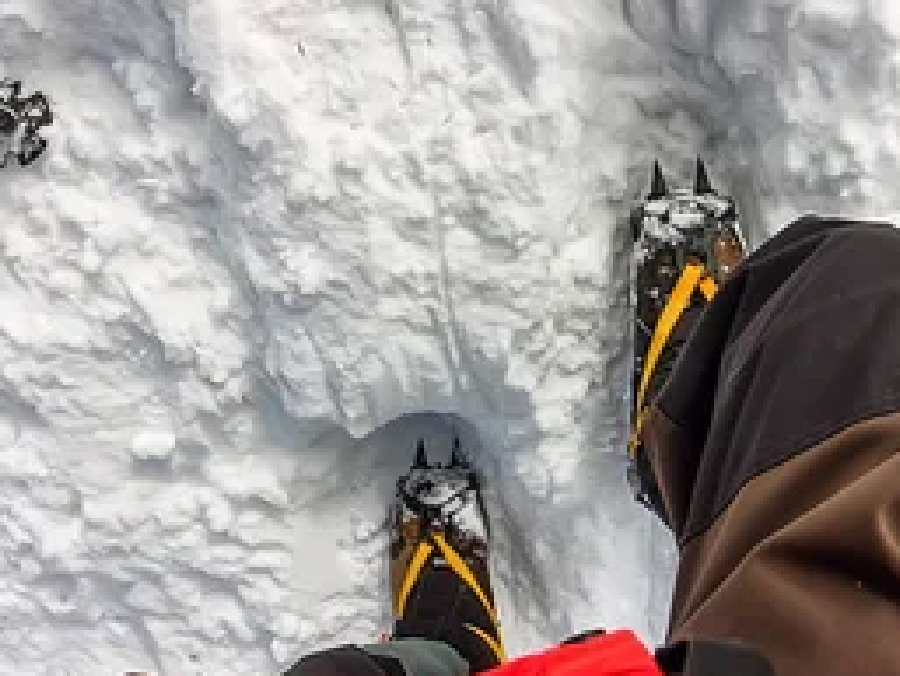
[request] Give me the range from the camera to the spot at pixel 660,246. I need it in inches.
[reply] 47.0 inches
[request] What's the depth to the mountaineering boot located at 674,292? I need it in inches.
[reply] 46.8 inches
[request] what depth is the spot at pixel 604,64 at
I need it in inches.
[reply] 46.9 inches
[request] How far is it from the mountaineering boot located at 674,292 over to the spot at pixel 604,64? I need it in inches.
[reply] 7.5 inches
[request] Tell me the distance from the viewpoint to the spot at pixel 642,8. I need it in inches.
[reply] 46.2 inches
[request] What's the camera's distance to the spot at pixel 278,124? I need it in inches.
[reply] 45.6 inches
[request] Measure the spot at pixel 642,8 to the spot at pixel 278,124, straight line. I need it in inches.
[reply] 11.8 inches
